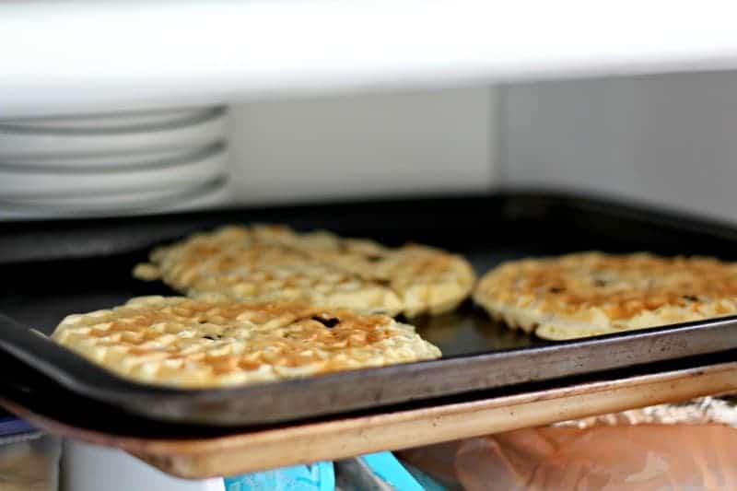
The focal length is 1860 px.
the blue plastic package at x=286, y=479 depth value:
0.612 m
camera-to-pixel x=141, y=181 distance:
0.818 m
the golden brown waffle at x=234, y=341 z distance from camera:
0.628 m
the golden brown waffle at x=234, y=341 → the blue plastic package at x=286, y=479 length:
0.051 m
pixel x=141, y=181 ↔ pixel x=110, y=417 distance:
0.285 m
farther target (pixel x=110, y=417, pixel x=644, y=133):
pixel x=644, y=133
depth at pixel x=407, y=68:
0.574 m
